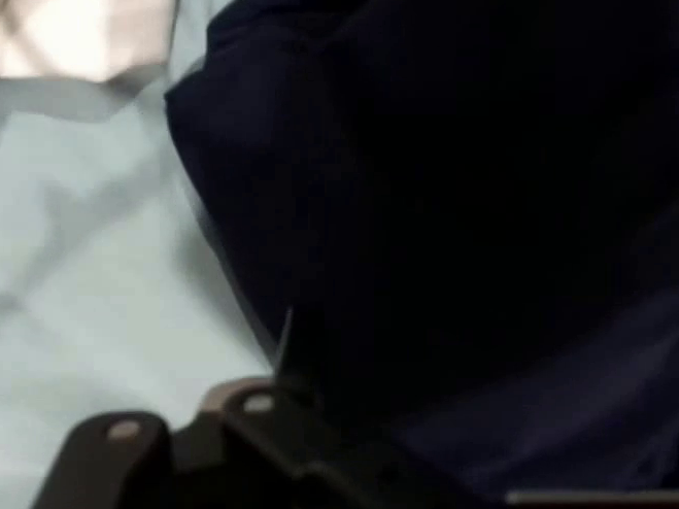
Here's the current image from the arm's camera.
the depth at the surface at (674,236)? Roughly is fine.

Depth: 20 cm.

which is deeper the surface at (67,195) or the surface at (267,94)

It's the surface at (67,195).

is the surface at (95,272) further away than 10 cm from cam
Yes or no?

Yes

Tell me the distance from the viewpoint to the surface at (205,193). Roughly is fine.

It's roughly 22 cm from the lens.

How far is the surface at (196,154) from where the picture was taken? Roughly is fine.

Maybe 21 cm.

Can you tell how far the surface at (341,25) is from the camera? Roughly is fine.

Depth: 20 cm.

